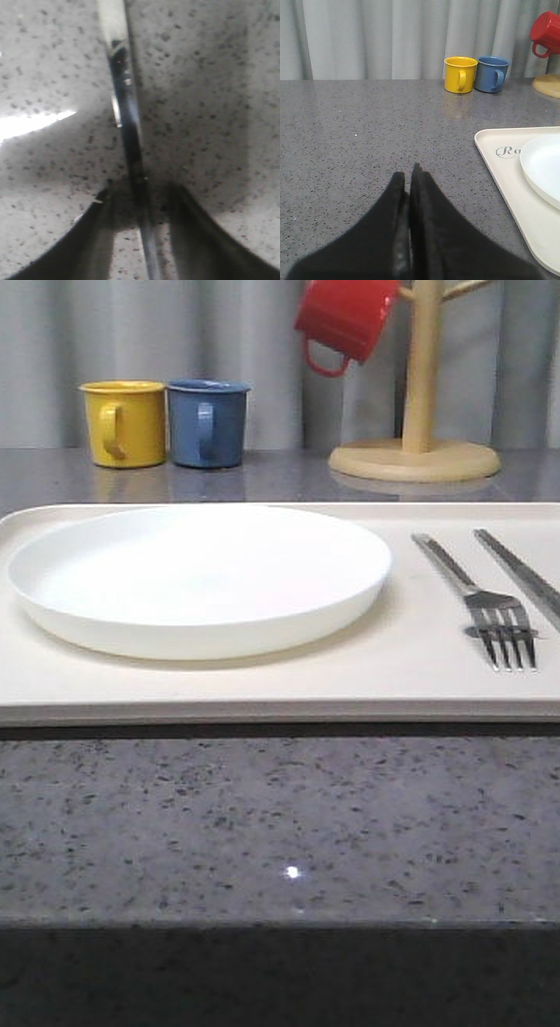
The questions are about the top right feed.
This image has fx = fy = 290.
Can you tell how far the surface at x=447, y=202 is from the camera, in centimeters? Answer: 9.5
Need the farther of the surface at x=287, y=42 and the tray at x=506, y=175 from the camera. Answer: surface at x=287, y=42
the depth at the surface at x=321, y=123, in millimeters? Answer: 522
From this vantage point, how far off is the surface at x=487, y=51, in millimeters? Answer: 735
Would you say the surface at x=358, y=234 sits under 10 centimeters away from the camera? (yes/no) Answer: yes
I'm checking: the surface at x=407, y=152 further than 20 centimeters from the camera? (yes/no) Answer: yes
